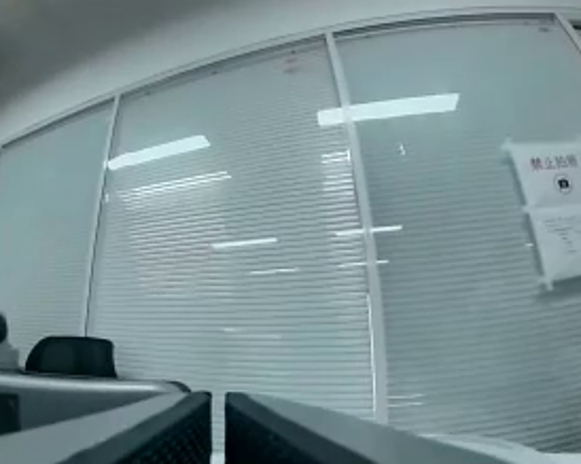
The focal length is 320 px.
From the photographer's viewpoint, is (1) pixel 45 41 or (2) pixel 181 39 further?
(1) pixel 45 41

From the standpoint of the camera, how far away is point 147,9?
1.606 meters

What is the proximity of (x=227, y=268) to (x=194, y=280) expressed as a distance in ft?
0.425

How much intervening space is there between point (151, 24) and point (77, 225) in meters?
1.260

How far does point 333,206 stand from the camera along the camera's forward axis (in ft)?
3.423

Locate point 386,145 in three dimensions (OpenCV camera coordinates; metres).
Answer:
(0.333, -0.292, 1.079)

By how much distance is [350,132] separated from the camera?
3.642 ft

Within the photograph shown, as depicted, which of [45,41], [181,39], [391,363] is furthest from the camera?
[45,41]

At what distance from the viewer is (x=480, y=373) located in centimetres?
82.3

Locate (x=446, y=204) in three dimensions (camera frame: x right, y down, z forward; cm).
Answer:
(48.8, -8.4, 98.3)

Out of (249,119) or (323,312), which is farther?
(249,119)

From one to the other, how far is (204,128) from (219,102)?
13.5cm

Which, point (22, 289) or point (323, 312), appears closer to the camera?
point (323, 312)

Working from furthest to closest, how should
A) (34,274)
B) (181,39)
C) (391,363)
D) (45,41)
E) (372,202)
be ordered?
(45,41)
(181,39)
(34,274)
(372,202)
(391,363)

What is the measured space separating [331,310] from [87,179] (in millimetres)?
1208

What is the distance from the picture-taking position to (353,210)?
102.9 cm

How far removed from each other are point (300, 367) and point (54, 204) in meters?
1.338

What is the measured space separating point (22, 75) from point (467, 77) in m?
2.821

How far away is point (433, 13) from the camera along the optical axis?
3.874 ft

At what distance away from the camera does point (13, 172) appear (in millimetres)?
1432

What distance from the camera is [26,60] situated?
179.4 centimetres

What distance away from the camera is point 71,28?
1749 mm

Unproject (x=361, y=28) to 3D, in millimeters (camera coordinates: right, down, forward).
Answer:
(325, -848, 1231)
